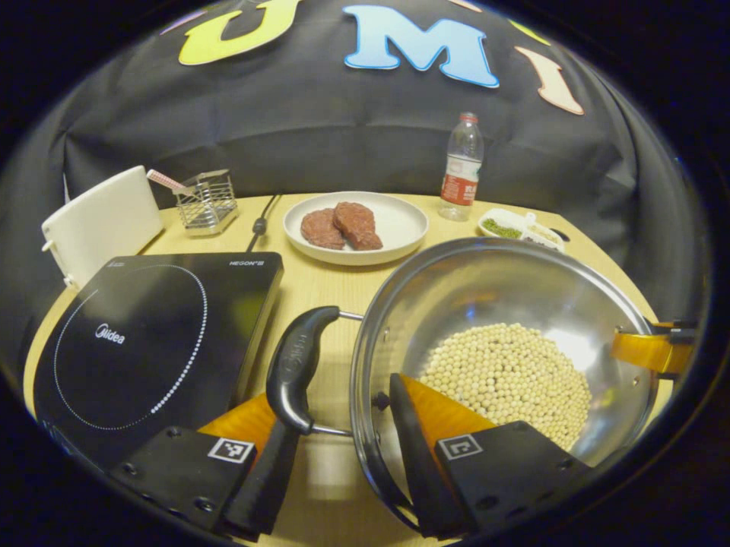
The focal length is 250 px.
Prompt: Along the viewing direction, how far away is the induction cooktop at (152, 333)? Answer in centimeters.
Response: 12.9 centimeters.

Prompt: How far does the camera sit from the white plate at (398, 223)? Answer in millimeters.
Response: 383 millimeters.

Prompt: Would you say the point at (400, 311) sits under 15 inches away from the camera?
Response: Yep.

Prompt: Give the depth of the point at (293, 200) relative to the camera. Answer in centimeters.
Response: 48.2 centimeters.

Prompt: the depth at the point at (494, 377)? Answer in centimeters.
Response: 16.8 centimeters.

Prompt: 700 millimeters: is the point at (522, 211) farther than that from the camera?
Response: Nope.

